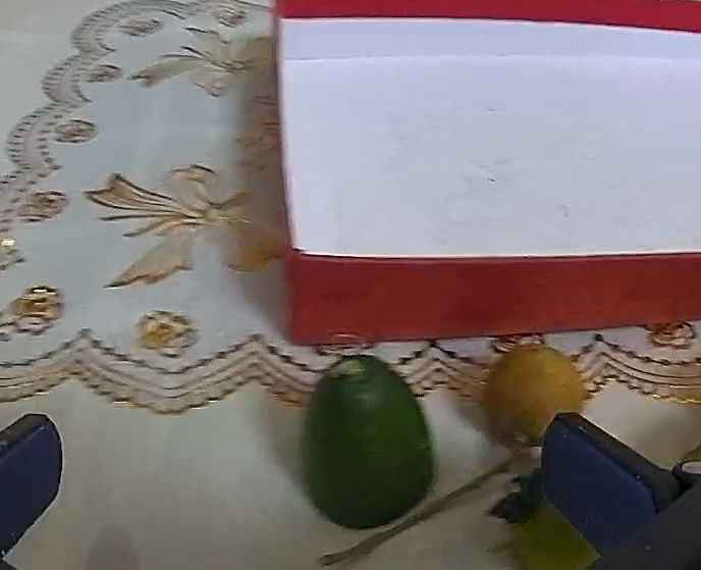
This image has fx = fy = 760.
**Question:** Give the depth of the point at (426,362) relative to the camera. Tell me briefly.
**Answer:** Maybe 22.1 cm.

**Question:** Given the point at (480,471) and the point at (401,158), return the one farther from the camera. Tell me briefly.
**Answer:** It's the point at (401,158).

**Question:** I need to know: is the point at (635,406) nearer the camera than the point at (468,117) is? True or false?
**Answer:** true

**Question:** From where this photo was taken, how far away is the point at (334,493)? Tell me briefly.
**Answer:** Somewhere near 17.5 cm.

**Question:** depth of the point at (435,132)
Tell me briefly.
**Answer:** The camera is 30.6 cm from the point at (435,132).

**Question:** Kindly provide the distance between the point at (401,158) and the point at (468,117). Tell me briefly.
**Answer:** I get 4.4 cm.

